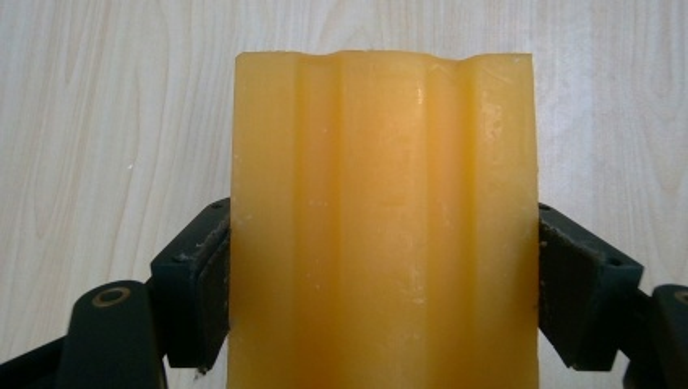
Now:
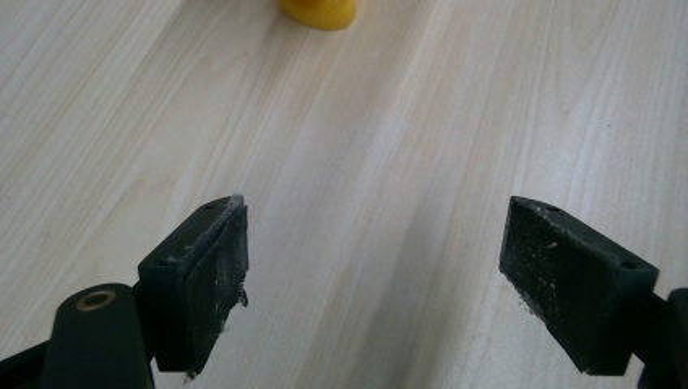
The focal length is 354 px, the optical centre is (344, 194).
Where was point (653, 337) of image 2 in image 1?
on the gripper
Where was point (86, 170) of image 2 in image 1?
out of view
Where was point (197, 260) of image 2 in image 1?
on the gripper
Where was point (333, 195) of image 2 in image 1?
out of view
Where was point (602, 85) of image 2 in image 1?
out of view
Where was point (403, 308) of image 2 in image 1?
out of view
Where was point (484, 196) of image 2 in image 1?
out of view
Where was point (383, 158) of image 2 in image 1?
out of view
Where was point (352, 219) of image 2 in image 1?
out of view
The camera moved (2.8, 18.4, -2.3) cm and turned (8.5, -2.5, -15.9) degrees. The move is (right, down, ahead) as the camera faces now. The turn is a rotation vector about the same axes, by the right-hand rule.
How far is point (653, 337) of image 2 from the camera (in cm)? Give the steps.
Same point in image 1: it moves with the camera, so can't triangulate
Depth ≈ 6.2 cm
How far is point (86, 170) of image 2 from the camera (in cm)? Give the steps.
Same point in image 1: out of view, so can't triangulate
Depth ≈ 18.3 cm
